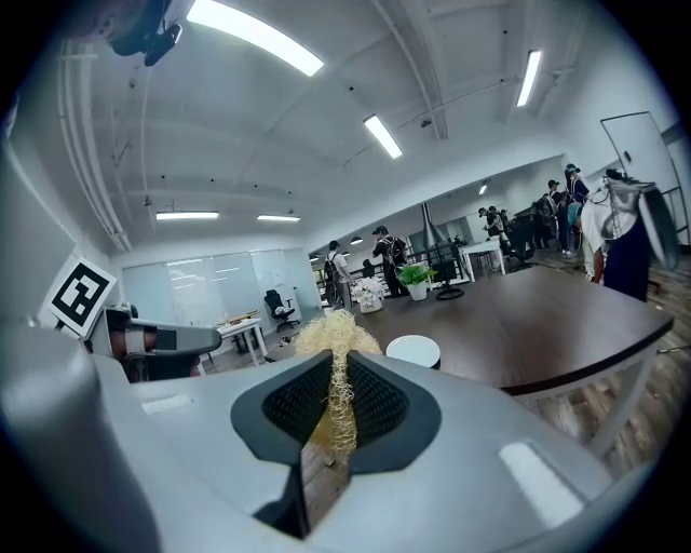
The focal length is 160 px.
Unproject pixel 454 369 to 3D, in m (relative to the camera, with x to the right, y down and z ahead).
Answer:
(0.205, 0.180, 0.245)

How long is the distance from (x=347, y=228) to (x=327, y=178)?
147.4cm

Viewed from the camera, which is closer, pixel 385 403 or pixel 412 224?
pixel 385 403

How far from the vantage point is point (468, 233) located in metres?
3.671

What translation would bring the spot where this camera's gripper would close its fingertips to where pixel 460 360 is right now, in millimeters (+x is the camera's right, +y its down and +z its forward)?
(238, 119, 155)

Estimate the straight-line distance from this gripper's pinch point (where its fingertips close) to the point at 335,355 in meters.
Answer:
0.004

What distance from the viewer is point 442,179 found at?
3.062 meters

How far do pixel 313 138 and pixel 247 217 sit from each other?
3.064 metres

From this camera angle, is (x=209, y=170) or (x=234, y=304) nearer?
(x=209, y=170)

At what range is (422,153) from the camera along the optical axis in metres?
3.074

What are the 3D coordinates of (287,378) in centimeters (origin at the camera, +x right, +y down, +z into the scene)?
(-2.7, 5.0, 6.8)

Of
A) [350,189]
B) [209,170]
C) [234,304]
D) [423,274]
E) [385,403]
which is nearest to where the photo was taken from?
[385,403]

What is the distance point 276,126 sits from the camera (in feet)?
6.736

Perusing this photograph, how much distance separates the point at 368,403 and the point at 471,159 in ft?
14.738

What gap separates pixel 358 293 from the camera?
839 millimetres

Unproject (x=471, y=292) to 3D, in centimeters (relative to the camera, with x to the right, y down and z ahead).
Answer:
(56.6, 8.3, 61.7)

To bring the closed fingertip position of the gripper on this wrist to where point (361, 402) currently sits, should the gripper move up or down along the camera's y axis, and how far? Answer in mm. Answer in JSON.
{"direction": "down", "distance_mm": 27}

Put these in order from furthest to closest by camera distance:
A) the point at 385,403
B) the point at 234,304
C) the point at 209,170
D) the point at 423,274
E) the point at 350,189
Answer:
the point at 350,189
the point at 234,304
the point at 209,170
the point at 423,274
the point at 385,403

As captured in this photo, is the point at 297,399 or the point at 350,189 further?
the point at 350,189

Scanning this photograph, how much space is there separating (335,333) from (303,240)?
5948 mm

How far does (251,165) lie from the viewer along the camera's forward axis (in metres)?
2.698

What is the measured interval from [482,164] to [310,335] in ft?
14.713

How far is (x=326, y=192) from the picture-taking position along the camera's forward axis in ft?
14.887

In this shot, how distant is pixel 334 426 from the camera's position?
0.091m

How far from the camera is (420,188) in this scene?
336.7 centimetres

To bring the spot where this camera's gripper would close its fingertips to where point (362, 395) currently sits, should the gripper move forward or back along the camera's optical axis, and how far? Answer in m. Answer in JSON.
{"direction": "back", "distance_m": 0.021}

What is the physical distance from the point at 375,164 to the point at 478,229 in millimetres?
3150
